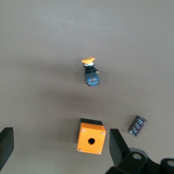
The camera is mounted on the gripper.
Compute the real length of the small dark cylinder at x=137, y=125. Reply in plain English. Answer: Somewhere around 6.6 centimetres.
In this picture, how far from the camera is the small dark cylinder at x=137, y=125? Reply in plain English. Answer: Depth: 51.0 centimetres.
